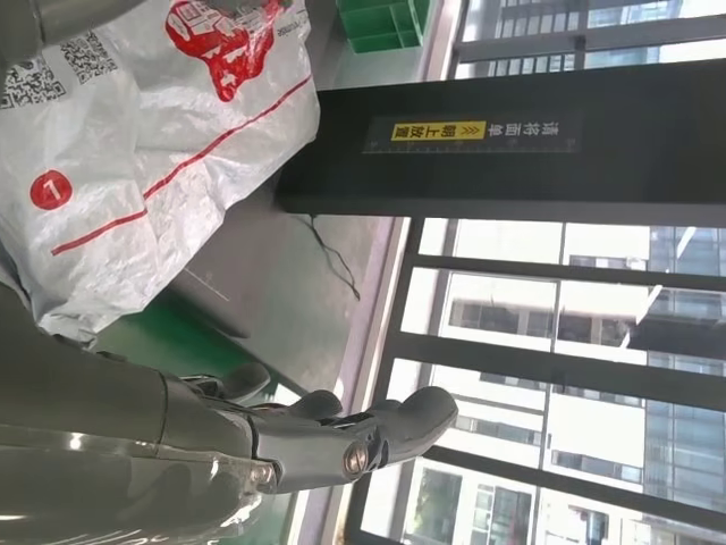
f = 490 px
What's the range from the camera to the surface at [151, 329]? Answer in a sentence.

The depth of the surface at [151, 329] is 48.7 centimetres.

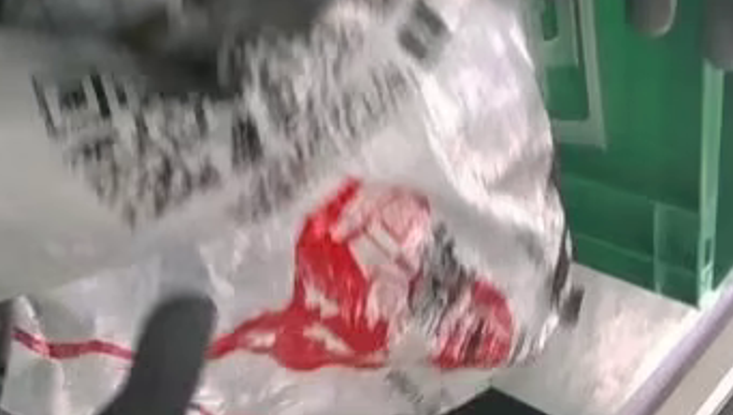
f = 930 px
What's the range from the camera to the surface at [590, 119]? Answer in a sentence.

The depth of the surface at [590, 119] is 55.9 centimetres.

